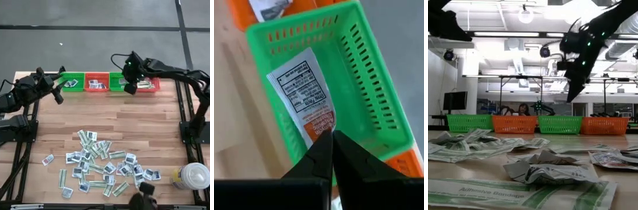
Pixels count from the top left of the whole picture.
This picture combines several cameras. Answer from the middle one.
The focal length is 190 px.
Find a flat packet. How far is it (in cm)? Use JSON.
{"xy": [303, 95], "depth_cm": 10.8}
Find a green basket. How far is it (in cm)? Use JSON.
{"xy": [374, 87], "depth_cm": 20.0}
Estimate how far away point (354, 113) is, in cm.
22.7
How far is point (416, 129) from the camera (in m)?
1.203
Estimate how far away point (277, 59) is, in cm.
21.5
